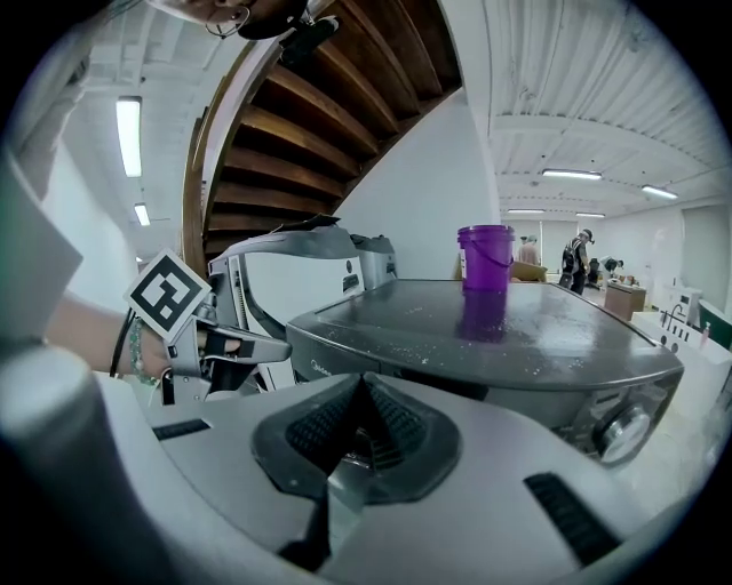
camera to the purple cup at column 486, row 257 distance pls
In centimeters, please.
40.0 centimeters.
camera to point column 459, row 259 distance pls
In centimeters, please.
94.6 centimeters.
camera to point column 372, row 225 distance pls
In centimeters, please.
166.0 centimeters.
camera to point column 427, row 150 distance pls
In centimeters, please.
124.4 centimeters.
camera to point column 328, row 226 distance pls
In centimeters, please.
65.2 centimeters.
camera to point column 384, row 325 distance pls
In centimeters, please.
26.1 centimeters.
